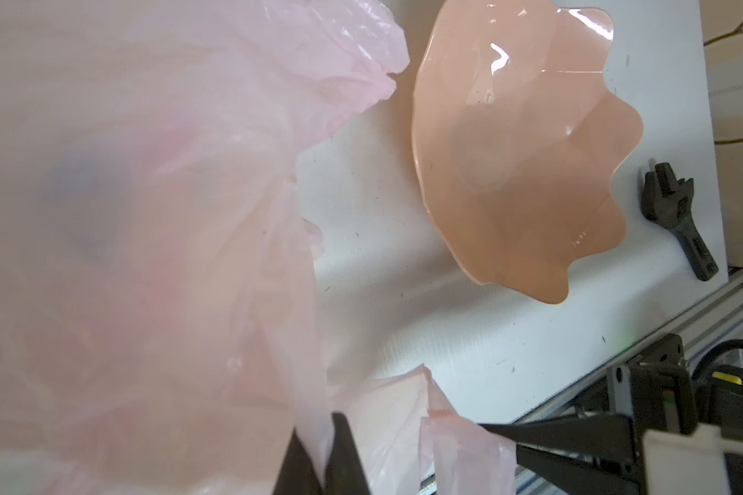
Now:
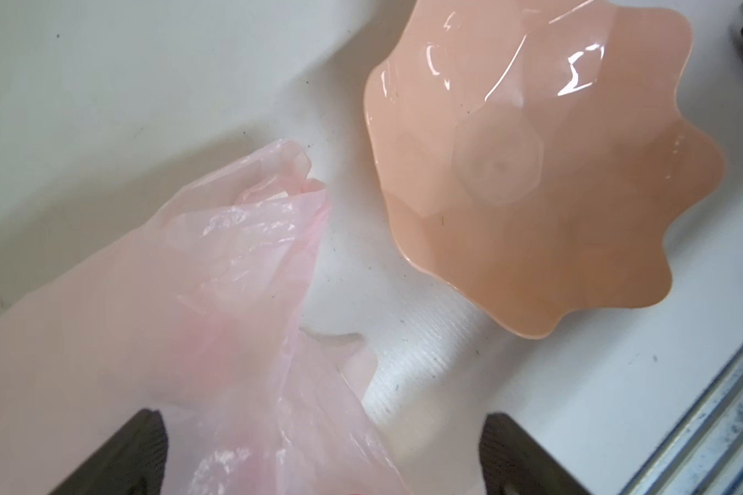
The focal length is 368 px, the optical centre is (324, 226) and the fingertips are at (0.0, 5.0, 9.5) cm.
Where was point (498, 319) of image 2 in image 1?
[454, 254]
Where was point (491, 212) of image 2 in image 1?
[462, 186]
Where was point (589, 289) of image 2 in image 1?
[509, 276]
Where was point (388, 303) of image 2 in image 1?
[353, 213]
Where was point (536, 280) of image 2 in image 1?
[476, 249]
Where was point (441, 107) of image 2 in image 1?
[466, 79]
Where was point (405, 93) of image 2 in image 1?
[452, 43]
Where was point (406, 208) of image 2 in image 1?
[414, 133]
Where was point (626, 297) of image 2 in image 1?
[534, 292]
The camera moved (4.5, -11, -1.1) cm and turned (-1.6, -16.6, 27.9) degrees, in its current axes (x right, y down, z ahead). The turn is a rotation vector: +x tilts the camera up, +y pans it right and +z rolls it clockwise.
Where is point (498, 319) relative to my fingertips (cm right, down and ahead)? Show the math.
In image 1: (454, 254)
Lens distortion: small
With the camera's turn undone = (454, 254) rotated by (1.6, 16.6, -27.9) degrees = (582, 145)
Disparity in y = 145 - 319 = -174 px
Pixels from centre = 145 - 226 = -81 px
Depth = (focal length · move down - pixels from centre · move ahead) / disparity = (368 · (-11) - (-81) · (-1.1)) / (-174) = (-4048 - 89.1) / (-174) = -4137.1 / (-174) = 23.8 cm
Right of the camera ≈ 11.2 cm
Down from the camera ≈ 5.7 cm
Offset = (right, down, depth) - fingertips = (11.2, 5.7, 23.8) - (0.0, 5.0, 9.5) = (11.2, 0.7, 14.3) cm
Is that point where the fingertips would close? no
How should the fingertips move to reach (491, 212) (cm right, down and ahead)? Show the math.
In image 1: (462, 186)
Lens distortion: small
With the camera's turn undone = (462, 186) rotated by (1.6, 16.6, -27.9) degrees = (553, 70)
Disparity in y = 70 - 212 = -142 px
Pixels from centre = 70 - 226 = -156 px
Depth = (focal length · move down - pixels from centre · move ahead) / disparity = (368 · (-11) - (-156) · (-1.1)) / (-142) = (-4048 - 171.6) / (-142) = -4219.6 / (-142) = 29.7 cm
Right of the camera = (x - centre x) · depth / focal length = (491 - 324) · 29.7 / 368 = 13.5 cm
Down from the camera = (y - centre y) · depth / focal length = (212 - 226) · 29.7 / 368 = -1.1 cm
Offset = (right, down, depth) - fingertips = (13.5, -1.1, 29.7) - (0.0, 5.0, 9.5) = (13.5, -6.1, 20.2) cm
Is that point where the fingertips would close? no
